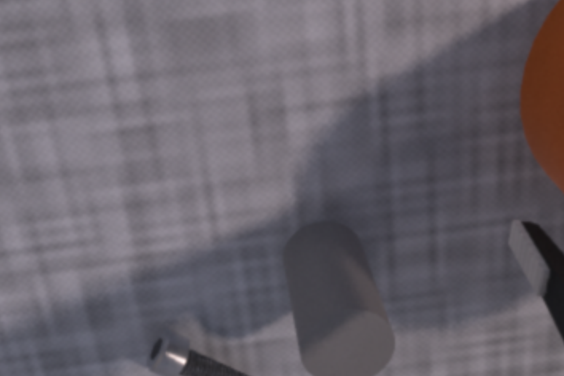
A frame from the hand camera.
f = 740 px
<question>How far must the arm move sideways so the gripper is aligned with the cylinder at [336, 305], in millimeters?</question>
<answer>About 20 mm to the right, I think.</answer>
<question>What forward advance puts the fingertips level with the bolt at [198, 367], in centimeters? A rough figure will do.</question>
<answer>It's 3 cm.</answer>
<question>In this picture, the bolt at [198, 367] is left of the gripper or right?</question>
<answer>I'm going with left.</answer>
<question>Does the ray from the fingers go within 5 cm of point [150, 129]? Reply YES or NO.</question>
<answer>YES</answer>
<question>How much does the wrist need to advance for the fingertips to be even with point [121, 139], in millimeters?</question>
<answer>Approximately 41 mm.</answer>
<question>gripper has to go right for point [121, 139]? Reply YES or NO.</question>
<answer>NO</answer>
